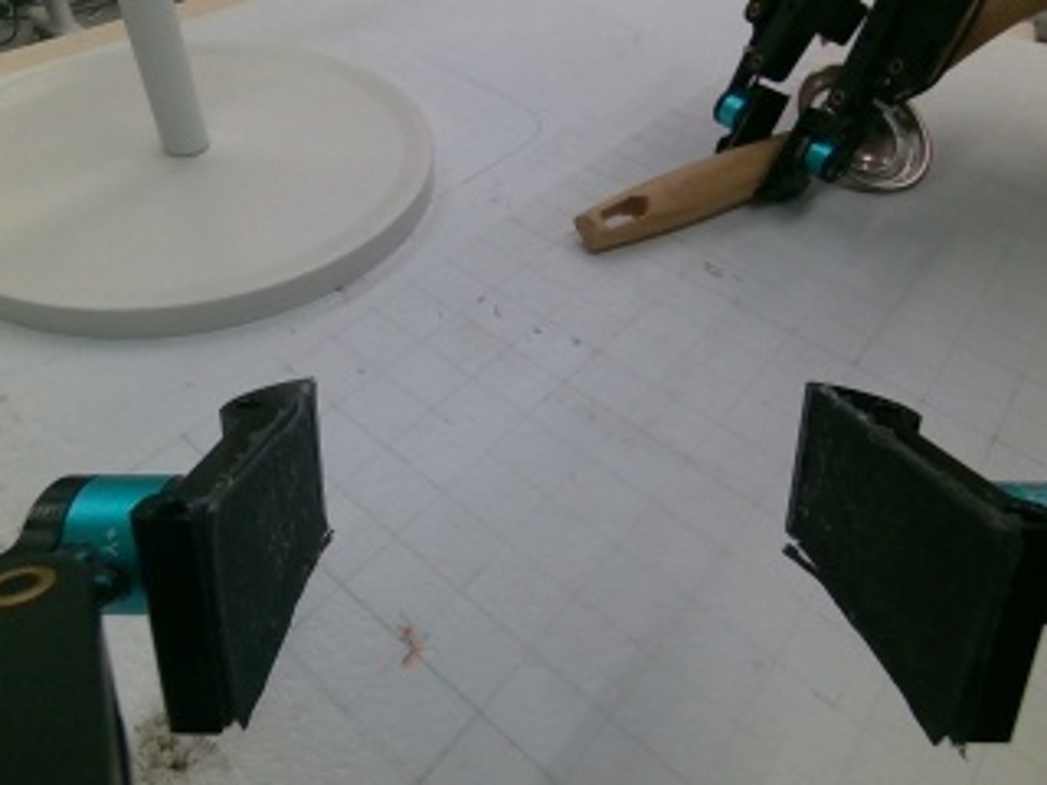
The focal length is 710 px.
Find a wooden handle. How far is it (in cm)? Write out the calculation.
Position in the image: (701, 188)
Edge pixels: (676, 171), (693, 221)
Span in the image = √((693 - 676)² + (221 - 171)²) = 53 px
Physical span ≈ 2.1 cm
Depth = focal length · physical span / span in the image = 710 · 2.1 / 53 = 28.1 cm
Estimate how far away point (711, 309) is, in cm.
26.6
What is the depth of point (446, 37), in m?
0.414
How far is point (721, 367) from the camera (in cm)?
24.6
